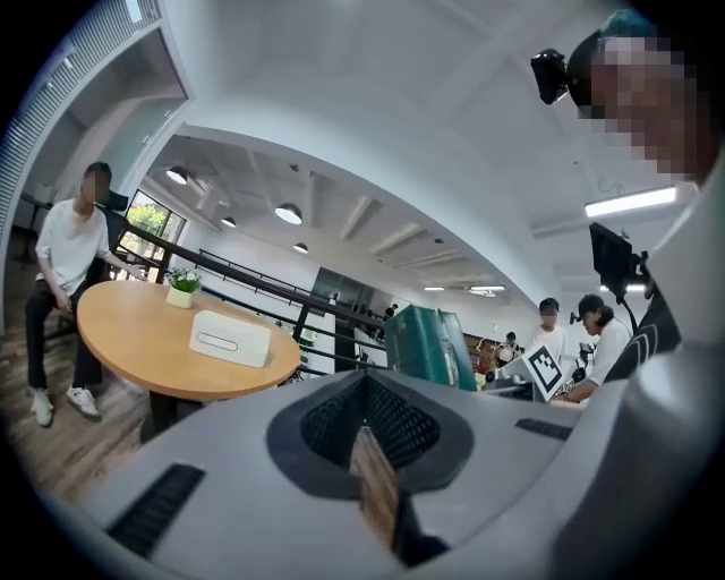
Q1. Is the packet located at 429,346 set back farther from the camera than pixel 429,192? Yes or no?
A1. no

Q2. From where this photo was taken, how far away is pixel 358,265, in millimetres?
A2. 5699 mm

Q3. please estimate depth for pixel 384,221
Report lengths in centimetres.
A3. 372.6 cm

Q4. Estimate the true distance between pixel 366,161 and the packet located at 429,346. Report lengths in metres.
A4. 1.392 m

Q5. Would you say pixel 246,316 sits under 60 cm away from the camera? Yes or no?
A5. no

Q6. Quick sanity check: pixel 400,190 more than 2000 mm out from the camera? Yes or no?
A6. no

